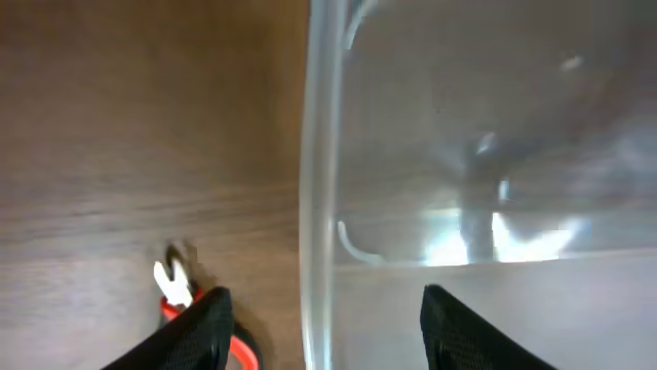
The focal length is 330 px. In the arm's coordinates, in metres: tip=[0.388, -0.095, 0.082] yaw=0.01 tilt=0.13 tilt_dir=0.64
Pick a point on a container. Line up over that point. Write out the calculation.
Container: at (479, 144)
Where the gripper would land: (309, 185)
Error right in the image ≈ 0.093 m
Error up in the image ≈ 0.021 m
Image right, in the arm's axes = (cos(yaw), sin(yaw)) = (cos(0.01), sin(0.01)) = (1.000, 0.010)
Image up, in the arm's axes = (-sin(yaw), cos(yaw)) = (-0.010, 1.000)
Move = error right × image right + error up × image up = 0.093 × (1.000, 0.010) + 0.021 × (-0.010, 1.000) = (0.093, 0.022) m
Target = tip + move = (0.388, -0.095) + (0.093, 0.022) = (0.481, -0.073) m
Distance to move = √(0.093² + 0.022²) = 0.096 m
Already lined up (within 0.02 m)? 0.096 ≥ 0.02, so no
